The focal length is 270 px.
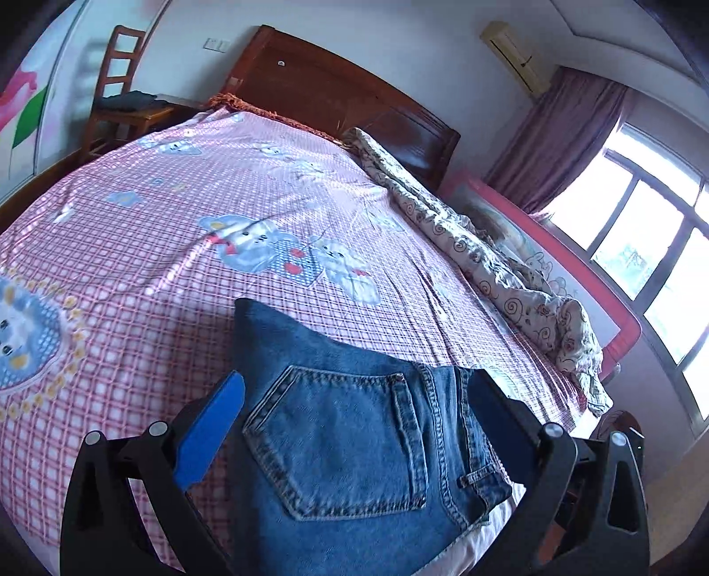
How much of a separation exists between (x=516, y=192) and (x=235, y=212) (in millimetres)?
2362

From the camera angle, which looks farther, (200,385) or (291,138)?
(291,138)

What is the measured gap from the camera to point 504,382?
1.452 feet

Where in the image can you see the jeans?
(354, 443)

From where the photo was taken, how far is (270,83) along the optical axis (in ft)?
4.066

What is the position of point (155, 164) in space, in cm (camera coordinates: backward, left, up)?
(-37.4, 37.9, 25.4)

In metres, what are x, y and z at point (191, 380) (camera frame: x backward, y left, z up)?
(-0.178, 0.126, -0.064)

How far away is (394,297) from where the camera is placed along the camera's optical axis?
1.510ft

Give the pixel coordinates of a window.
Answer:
(656, 266)

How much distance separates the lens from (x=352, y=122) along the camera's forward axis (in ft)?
5.205

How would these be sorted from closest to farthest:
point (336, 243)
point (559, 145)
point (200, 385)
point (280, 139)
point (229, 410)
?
point (229, 410) < point (200, 385) < point (336, 243) < point (280, 139) < point (559, 145)

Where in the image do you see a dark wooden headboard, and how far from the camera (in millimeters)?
[336, 93], 1430 millimeters

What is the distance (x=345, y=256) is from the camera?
18.83 inches

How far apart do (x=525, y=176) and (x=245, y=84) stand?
2.273 meters

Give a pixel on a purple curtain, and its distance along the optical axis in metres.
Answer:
(558, 142), 1.567 metres

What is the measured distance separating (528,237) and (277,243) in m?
1.543

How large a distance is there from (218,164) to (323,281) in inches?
16.31

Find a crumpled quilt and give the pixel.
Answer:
(509, 266)

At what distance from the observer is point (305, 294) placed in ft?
1.108

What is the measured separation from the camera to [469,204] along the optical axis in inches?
68.97

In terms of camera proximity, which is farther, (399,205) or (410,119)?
(410,119)

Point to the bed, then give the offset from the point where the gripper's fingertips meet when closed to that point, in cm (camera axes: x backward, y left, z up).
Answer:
(177, 266), offset (-11.7, 18.8, 6.8)

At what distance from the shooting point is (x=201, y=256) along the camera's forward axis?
282 mm
